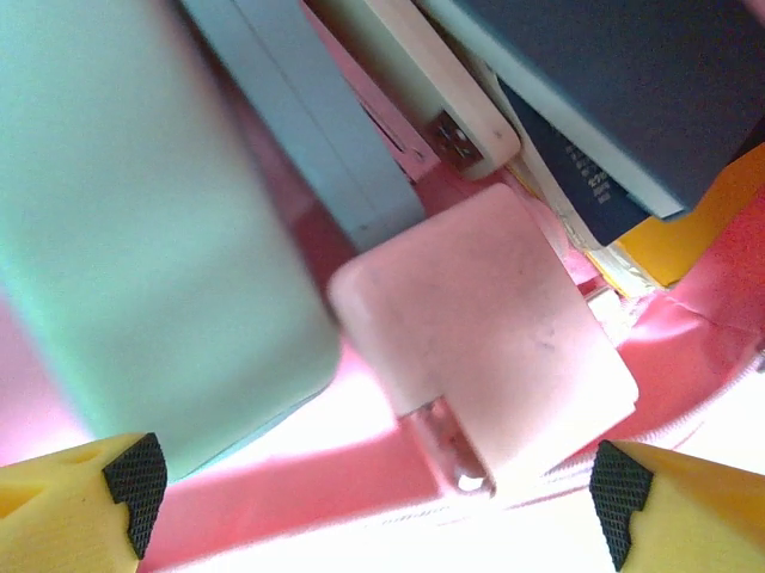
Do you see a mint green case anywhere? True or false?
true
Should the end effector go left or right so it's aligned with the pale blue box at 311,131?
left
